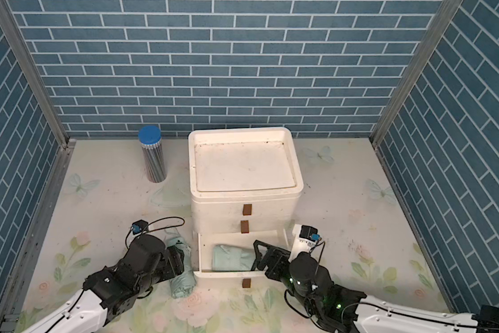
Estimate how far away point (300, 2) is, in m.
0.893
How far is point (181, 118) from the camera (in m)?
1.201
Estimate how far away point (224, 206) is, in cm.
80.6
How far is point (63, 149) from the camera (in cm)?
126.3
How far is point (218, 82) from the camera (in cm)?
108.2
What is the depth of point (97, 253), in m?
0.954
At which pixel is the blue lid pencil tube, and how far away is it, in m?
(149, 136), 0.961 m
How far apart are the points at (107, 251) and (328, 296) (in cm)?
61.8
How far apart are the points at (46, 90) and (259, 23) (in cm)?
72.2
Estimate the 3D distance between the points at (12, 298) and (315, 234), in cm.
81.6
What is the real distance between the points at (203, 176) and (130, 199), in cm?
35.7
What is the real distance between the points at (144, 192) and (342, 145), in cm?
74.8
